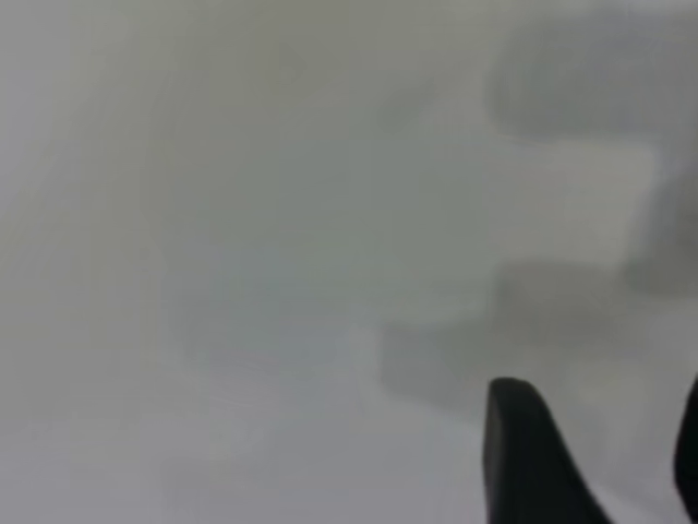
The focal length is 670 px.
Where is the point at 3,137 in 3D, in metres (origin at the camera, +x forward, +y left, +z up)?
(0.252, 0.131, 0.050)

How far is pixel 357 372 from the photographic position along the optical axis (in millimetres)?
217

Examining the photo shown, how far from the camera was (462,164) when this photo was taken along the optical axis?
189 mm

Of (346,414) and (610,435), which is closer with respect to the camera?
(610,435)

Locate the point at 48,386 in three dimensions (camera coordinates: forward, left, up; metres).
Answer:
(0.271, 0.124, -0.047)

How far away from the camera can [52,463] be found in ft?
0.919

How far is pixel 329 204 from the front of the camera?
0.207 meters

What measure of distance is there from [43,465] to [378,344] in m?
0.166

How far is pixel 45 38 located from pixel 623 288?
0.207m

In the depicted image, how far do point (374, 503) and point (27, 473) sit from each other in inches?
6.25

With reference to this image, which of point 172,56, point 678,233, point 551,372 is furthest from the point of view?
point 172,56

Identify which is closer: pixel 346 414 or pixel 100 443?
pixel 346 414

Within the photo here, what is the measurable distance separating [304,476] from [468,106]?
0.136 m

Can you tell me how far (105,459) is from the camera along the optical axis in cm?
26.8

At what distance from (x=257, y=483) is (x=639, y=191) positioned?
161mm

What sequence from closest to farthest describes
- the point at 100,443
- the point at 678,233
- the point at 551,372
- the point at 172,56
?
the point at 678,233 < the point at 551,372 < the point at 172,56 < the point at 100,443

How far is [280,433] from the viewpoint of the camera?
0.767ft

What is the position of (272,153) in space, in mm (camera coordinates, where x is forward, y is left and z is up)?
(211, 27, 37)

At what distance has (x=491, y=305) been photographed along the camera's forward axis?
0.640ft

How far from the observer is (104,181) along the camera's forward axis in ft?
0.784

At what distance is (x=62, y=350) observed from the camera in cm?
26.3

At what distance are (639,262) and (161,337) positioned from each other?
16.2 centimetres

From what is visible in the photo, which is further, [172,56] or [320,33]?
[172,56]
